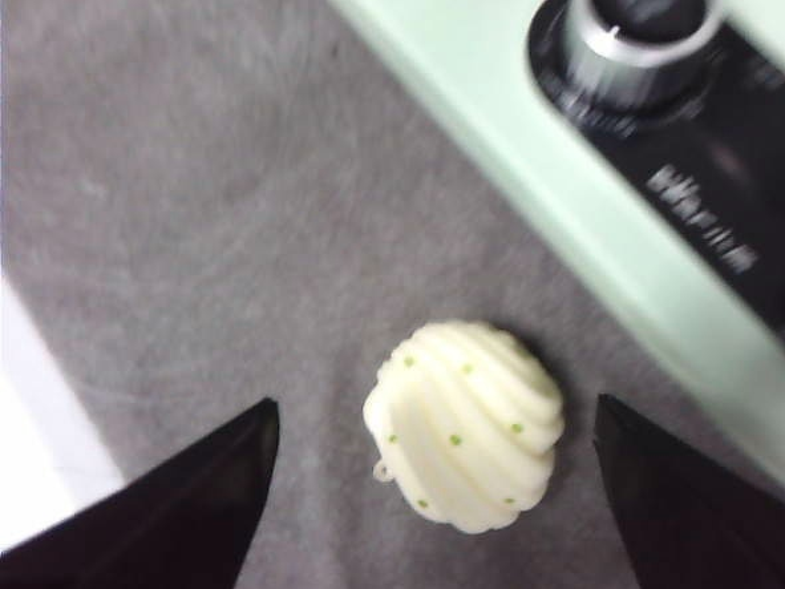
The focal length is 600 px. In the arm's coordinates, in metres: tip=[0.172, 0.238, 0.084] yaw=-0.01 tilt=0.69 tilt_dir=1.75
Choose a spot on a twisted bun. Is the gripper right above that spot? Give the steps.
Twisted bun: at (465, 424)
Where the gripper would land: (457, 426)
Error right in the picture ~ 0.002 m
Error up in the picture ~ 0.000 m
Picture right, in the arm's axes = (cos(yaw), sin(yaw)) = (cos(-0.01), sin(-0.01)) = (1.000, -0.010)
Picture up, in the arm's axes = (-sin(yaw), cos(yaw)) = (0.010, 1.000)
Move = error right * picture right + error up * picture up = 0.002 * (1.000, -0.010) + 0.000 * (0.010, 1.000) = (0.002, 0.000) m
Goal = tip + move = (0.172, 0.238) + (0.002, 0.000) = (0.174, 0.238) m
Length of the move = sqrt(0.002**2 + 0.000**2) = 0.002 m
Lined up (within 0.02 m)? 0.002 < 0.02, so yes
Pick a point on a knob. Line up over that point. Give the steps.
Knob: at (642, 23)
Where the gripper would land: (457, 426)
Error right in the picture ~ 0.045 m
Error up in the picture ~ 0.083 m
Picture right, in the arm's axes = (cos(yaw), sin(yaw)) = (cos(-0.01), sin(-0.01)) = (1.000, -0.010)
Picture up, in the arm's axes = (-sin(yaw), cos(yaw)) = (0.010, 1.000)
Move = error right * picture right + error up * picture up = 0.045 * (1.000, -0.010) + 0.083 * (0.010, 1.000) = (0.046, 0.083) m
Goal = tip + move = (0.172, 0.238) + (0.046, 0.083) = (0.218, 0.321) m
Length of the move = sqrt(0.046**2 + 0.083**2) = 0.095 m
Lined up to begin with (within 0.02 m)? 0.095 >= 0.02, so no
